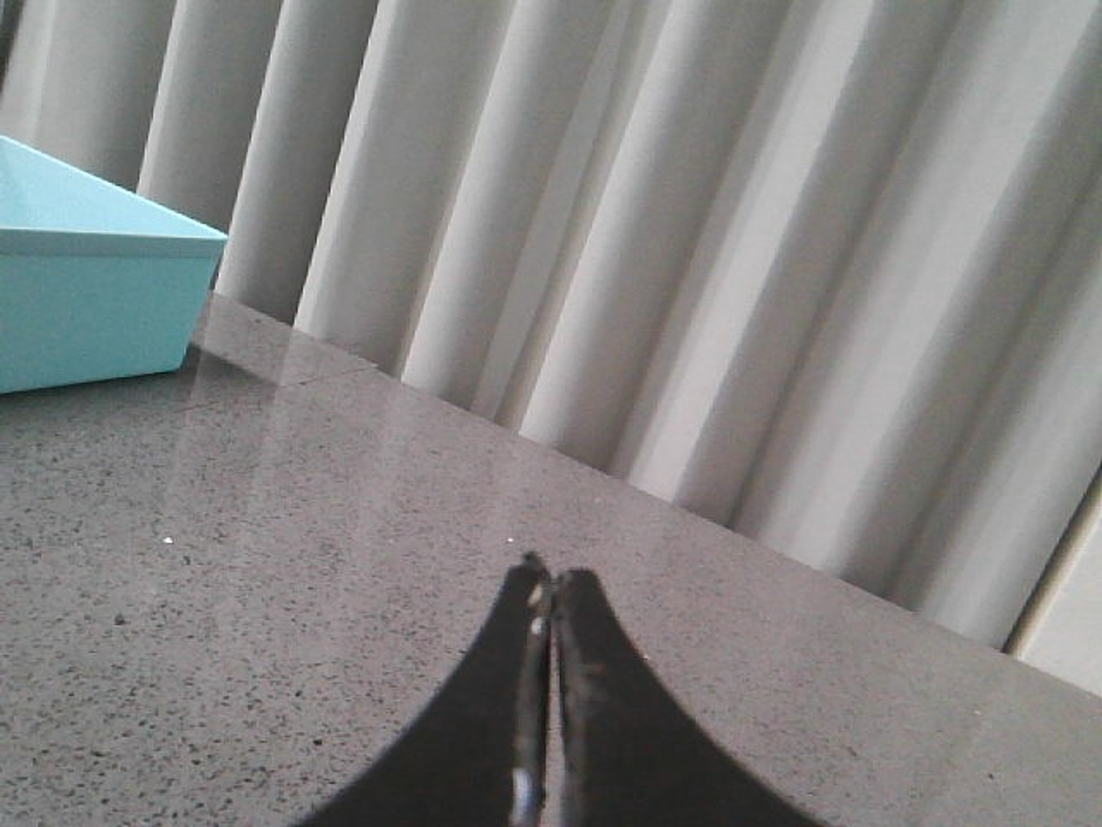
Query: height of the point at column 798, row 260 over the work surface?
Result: Its height is 21.5 cm.
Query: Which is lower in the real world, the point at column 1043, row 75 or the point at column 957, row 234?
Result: The point at column 957, row 234 is lower.
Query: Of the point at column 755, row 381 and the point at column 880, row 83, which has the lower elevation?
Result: The point at column 755, row 381 is lower.
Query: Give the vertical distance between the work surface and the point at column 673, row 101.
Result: It's 29.4 cm up.
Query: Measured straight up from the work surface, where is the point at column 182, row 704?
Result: Its height is 0.0 cm.
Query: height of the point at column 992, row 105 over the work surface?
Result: Its height is 35.7 cm.
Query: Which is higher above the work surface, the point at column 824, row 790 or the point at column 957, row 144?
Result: The point at column 957, row 144 is higher.
